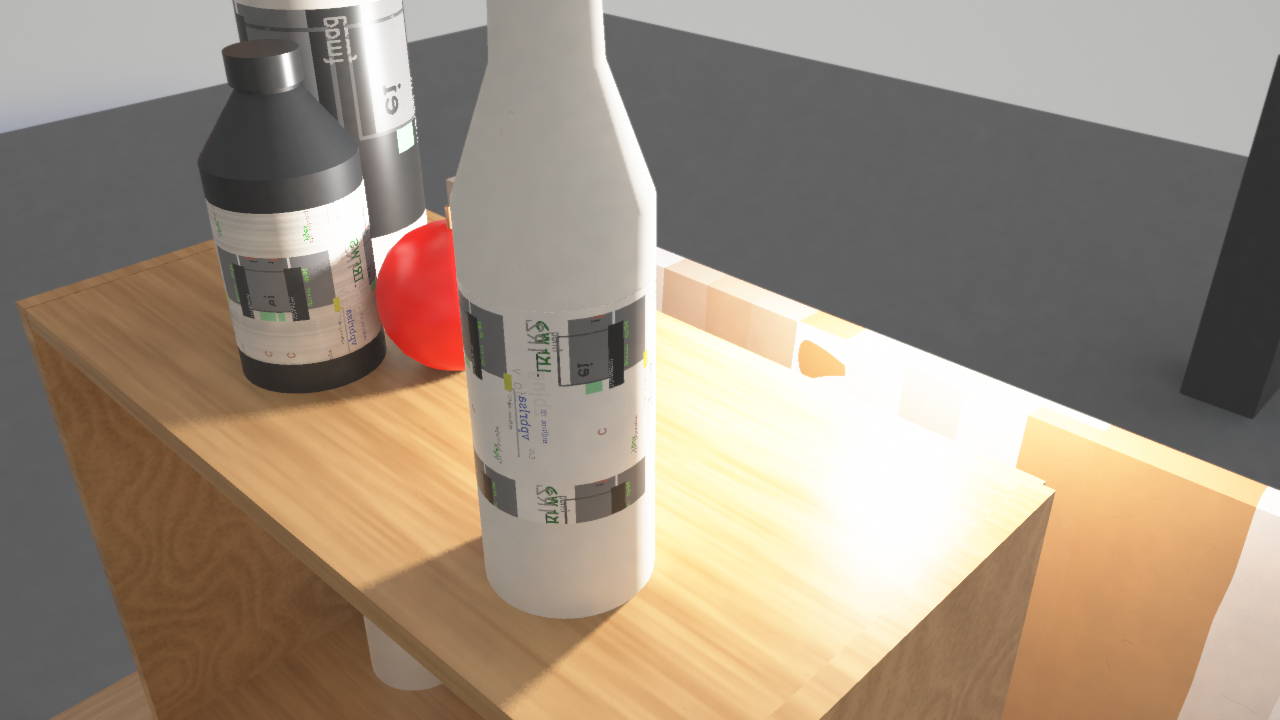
Can you measure the bottle at x=290, y=227 to pixel x=727, y=355? 203 mm
What's the camera depth reading for the bottle at x=290, y=227? 443 mm
Identify whichever of pixel x=1269, y=108 and pixel x=512, y=105 lies farther from the camera. pixel x=1269, y=108
Distance from camera: which is greater, pixel x=139, y=611 or pixel x=856, y=207? pixel x=856, y=207
Which of pixel x=226, y=606 and pixel x=727, y=355 is at the greater distance from the camera? pixel x=226, y=606
Estimate the real-world distance between pixel x=226, y=606 and pixel x=139, y=611. 59 mm
